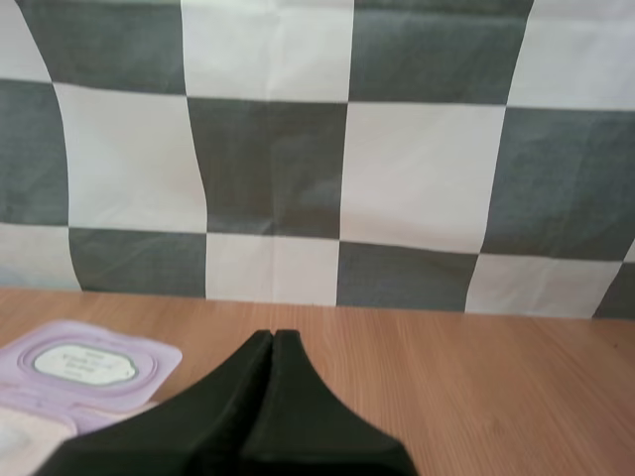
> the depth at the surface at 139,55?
It's 0.359 m away.
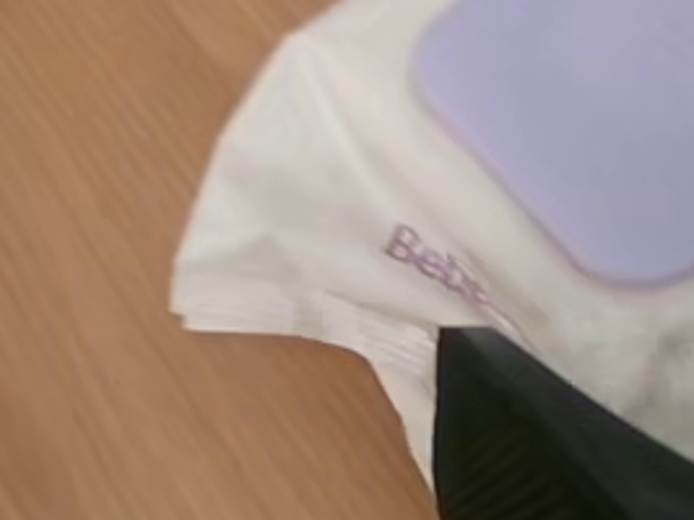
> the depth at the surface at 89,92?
It's 0.288 m away.
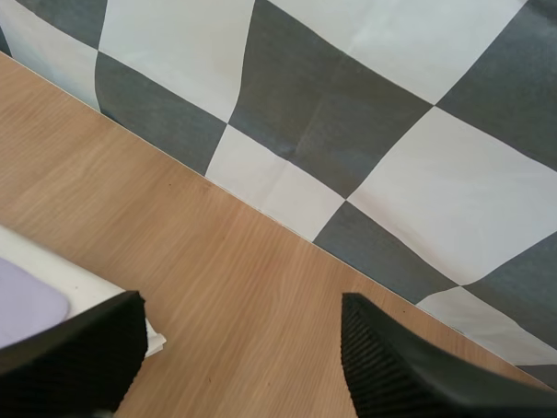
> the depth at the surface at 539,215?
It's 0.294 m away.
